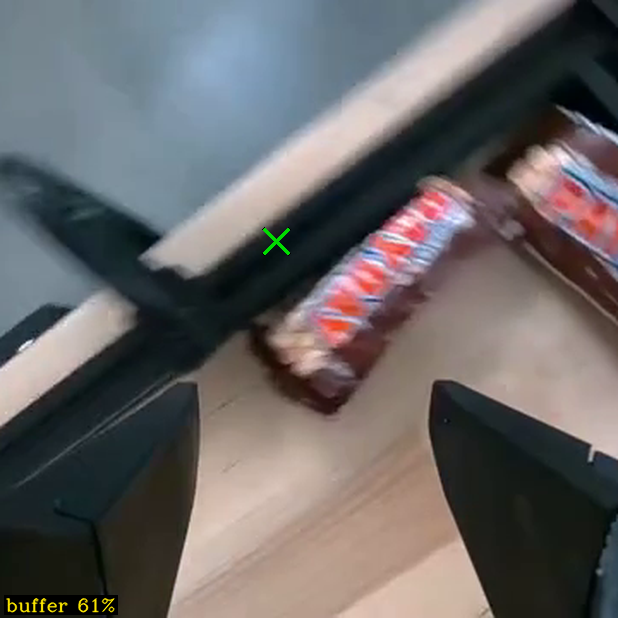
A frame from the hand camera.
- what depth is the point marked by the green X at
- Looks like 17.6 cm.
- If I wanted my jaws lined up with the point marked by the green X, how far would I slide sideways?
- About 0.8 cm left.
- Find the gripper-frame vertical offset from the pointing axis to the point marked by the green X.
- Looks like 1.4 cm up.
